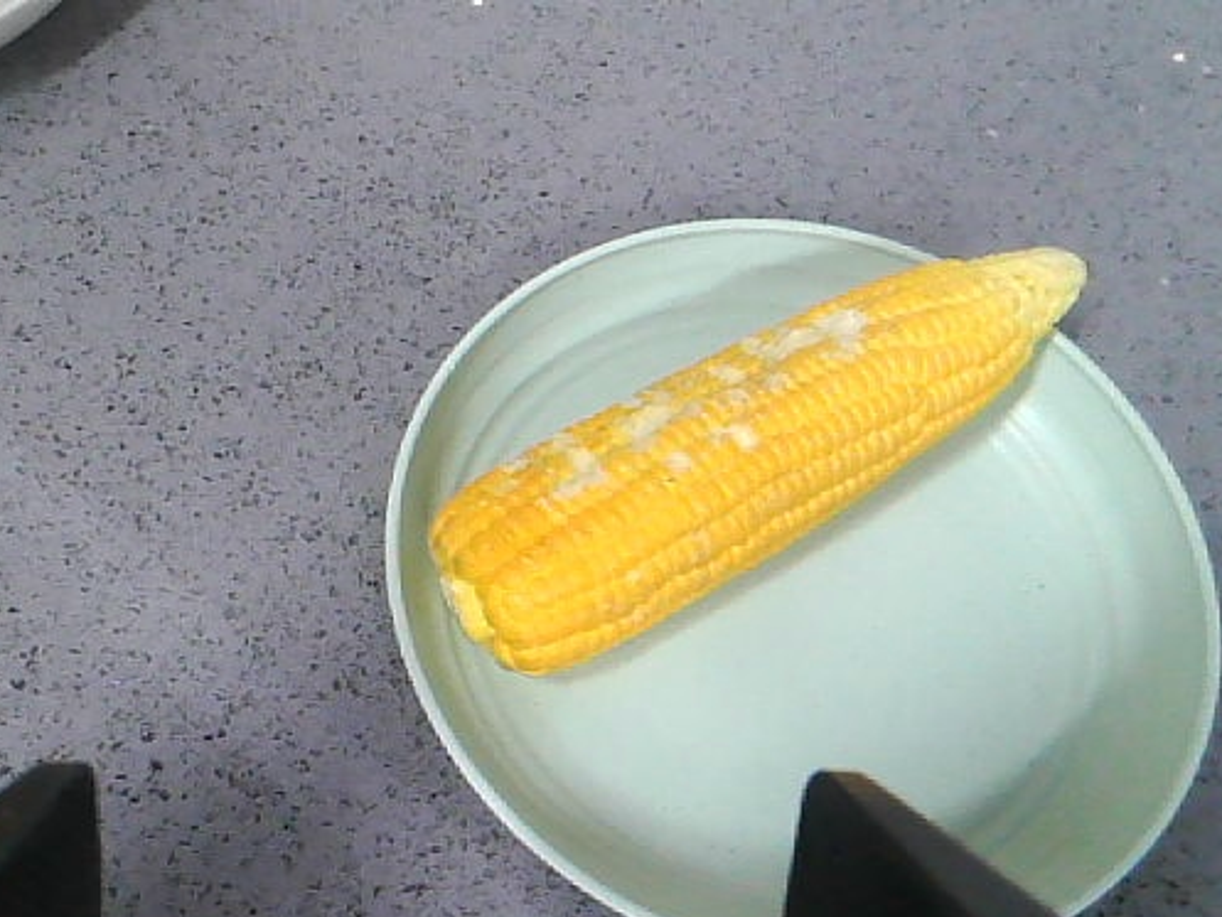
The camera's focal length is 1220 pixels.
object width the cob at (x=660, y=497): 4.7 cm.
